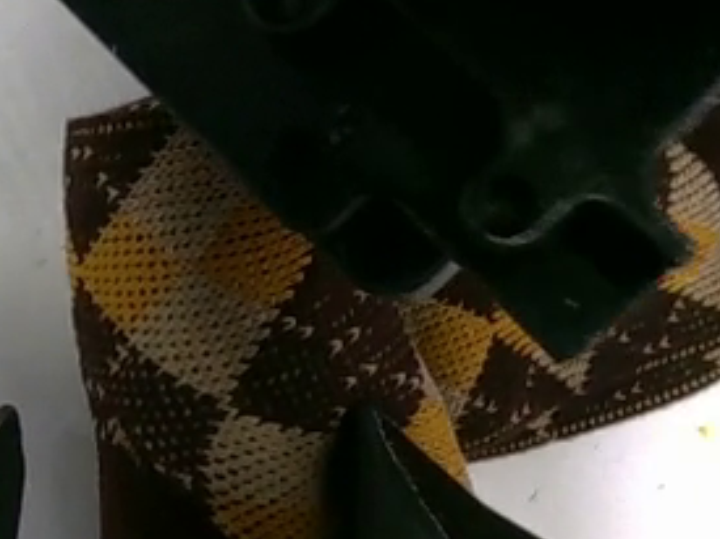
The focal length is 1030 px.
Input: How far does the camera sit from pixel (51, 524) (millimetres)?
Output: 164
Input: Who's closer to the camera, pixel (708, 333) or pixel (273, 365)?
Output: pixel (273, 365)
Input: I want to know how far pixel (189, 409) is from the camera. Report lengths in millimetres.
Output: 129
Input: Give me the range from the camera to pixel (242, 228). Report lengths in millimetres.
Output: 128
Input: Let me know how far beyond pixel (328, 511) pixel (579, 459) sits along the viewing direction. Report lengths in millimetres.
Output: 63
Input: So how far is pixel (579, 459) from pixel (328, 511) (millimetres)?
Output: 78
